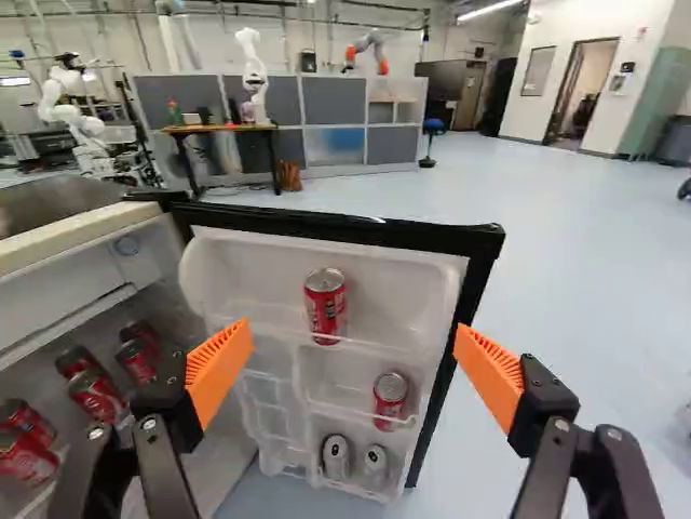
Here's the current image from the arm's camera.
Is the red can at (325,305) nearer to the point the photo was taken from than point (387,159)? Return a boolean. True
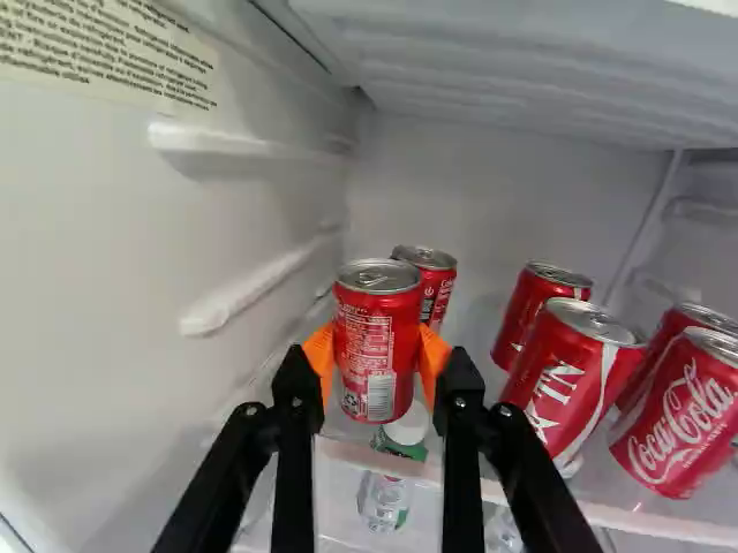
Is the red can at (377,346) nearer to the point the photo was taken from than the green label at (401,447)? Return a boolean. True
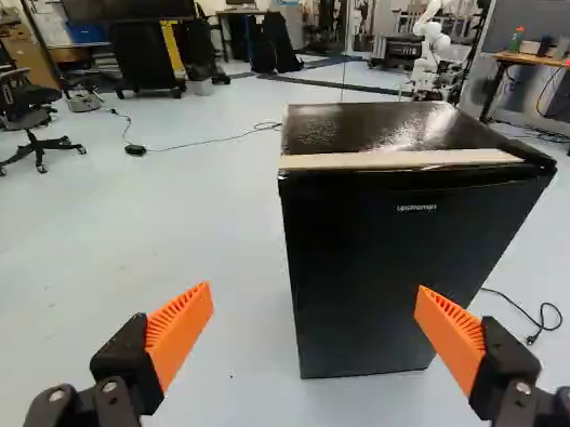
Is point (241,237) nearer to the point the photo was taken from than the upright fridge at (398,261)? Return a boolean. False
